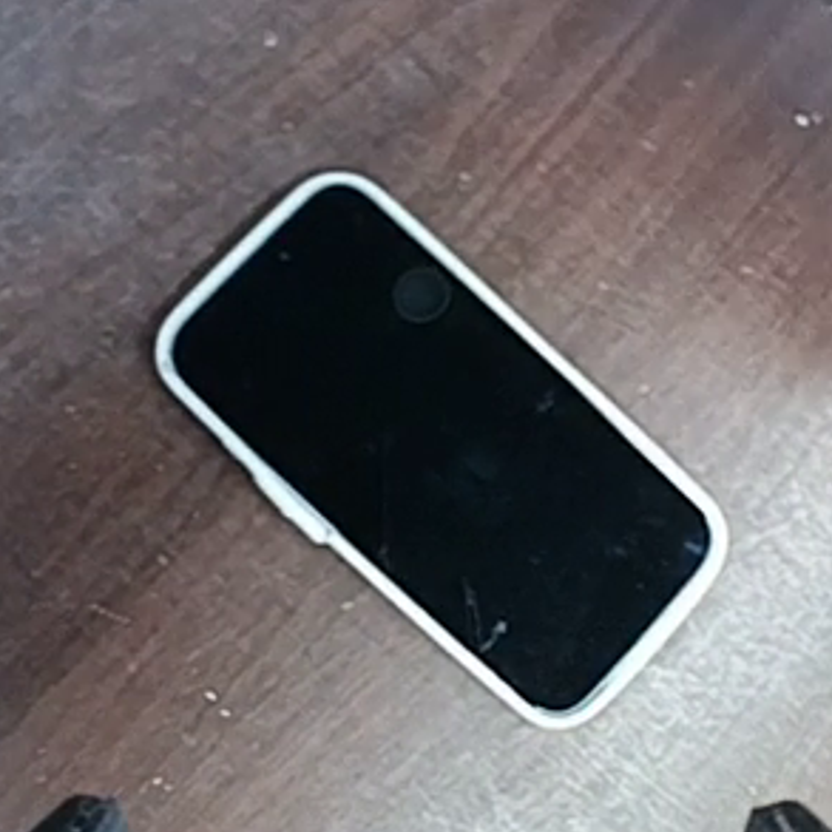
The phone at x=404, y=418 is at a depth of 24.4 centimeters.
The longest measurement of the white case at x=291, y=504 is around 15.3 centimeters.
The breadth of the white case at x=291, y=504 is about 7.7 centimeters.
Tip to tip, the phone at x=404, y=418 measures about 15.3 centimeters.
The width of the phone at x=404, y=418 is 7.6 centimeters.
The white case at x=291, y=504 is at a depth of 23.9 centimeters.
